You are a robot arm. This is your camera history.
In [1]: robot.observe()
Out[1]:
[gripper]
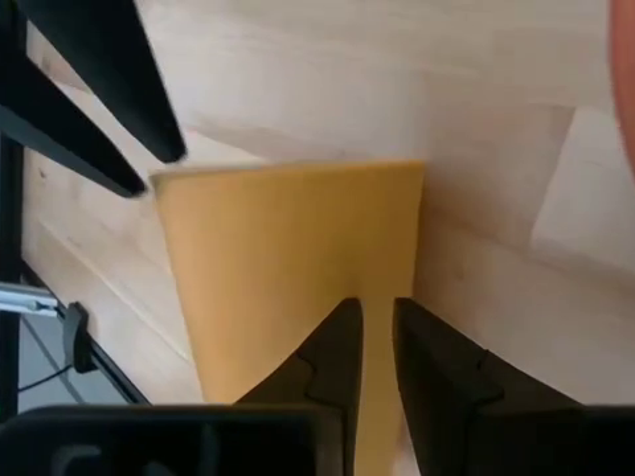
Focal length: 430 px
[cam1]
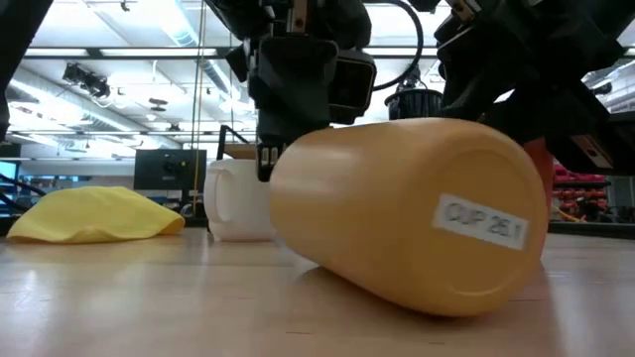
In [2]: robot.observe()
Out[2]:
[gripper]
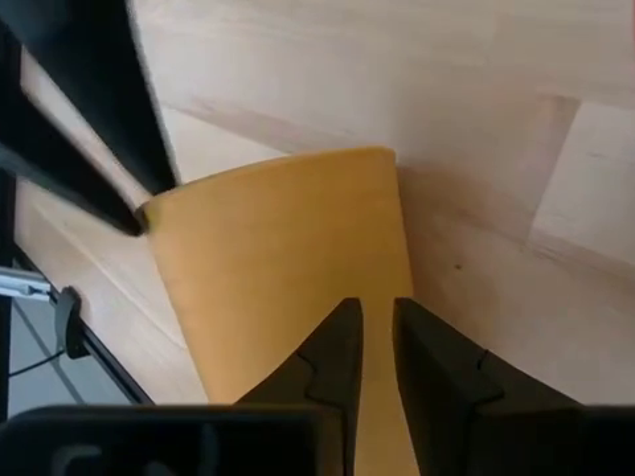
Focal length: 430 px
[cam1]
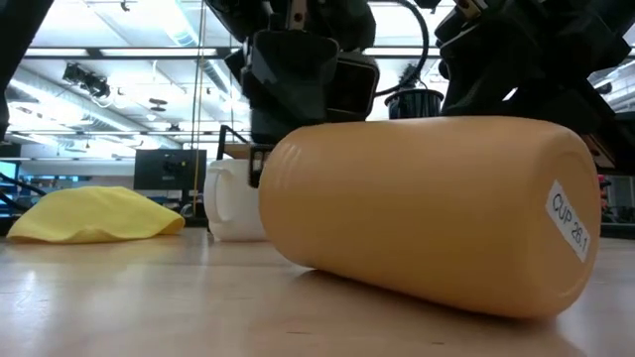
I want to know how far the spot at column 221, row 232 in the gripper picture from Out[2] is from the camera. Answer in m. 0.112
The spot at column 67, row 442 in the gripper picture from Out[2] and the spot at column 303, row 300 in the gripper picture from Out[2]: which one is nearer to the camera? spot at column 67, row 442 in the gripper picture from Out[2]
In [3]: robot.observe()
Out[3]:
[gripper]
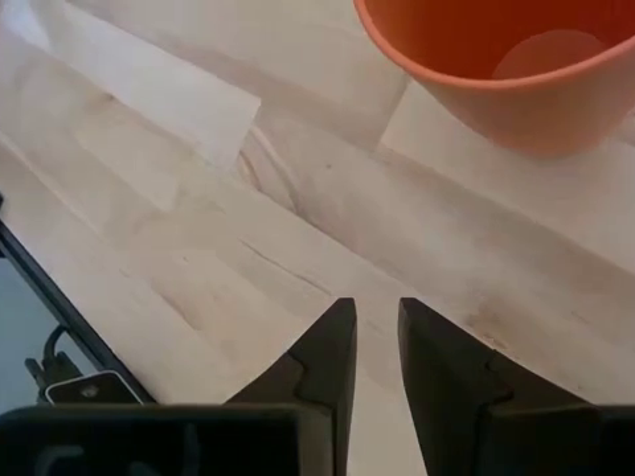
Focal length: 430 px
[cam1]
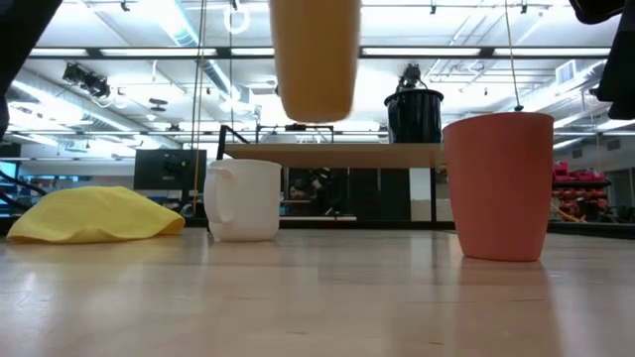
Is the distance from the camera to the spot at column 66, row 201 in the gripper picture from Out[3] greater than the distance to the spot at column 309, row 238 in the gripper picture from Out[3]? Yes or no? Yes
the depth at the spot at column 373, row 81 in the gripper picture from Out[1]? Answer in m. 0.169
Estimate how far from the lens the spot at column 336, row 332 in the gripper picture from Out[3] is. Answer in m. 0.082
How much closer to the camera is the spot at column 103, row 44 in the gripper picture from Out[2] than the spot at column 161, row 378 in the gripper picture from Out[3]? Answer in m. 0.169
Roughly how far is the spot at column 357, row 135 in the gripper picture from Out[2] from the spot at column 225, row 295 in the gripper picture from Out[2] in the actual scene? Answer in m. 0.092
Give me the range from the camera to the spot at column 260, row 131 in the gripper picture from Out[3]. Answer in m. 0.248
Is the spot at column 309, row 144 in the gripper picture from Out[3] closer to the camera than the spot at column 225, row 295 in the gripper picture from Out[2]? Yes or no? No
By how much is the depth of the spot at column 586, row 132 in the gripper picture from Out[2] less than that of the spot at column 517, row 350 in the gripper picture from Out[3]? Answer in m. 0.047
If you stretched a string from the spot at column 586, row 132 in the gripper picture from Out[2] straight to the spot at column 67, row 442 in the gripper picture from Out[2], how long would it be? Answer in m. 0.140
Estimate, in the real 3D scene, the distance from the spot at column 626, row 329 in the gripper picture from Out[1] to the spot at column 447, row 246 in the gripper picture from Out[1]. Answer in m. 0.059
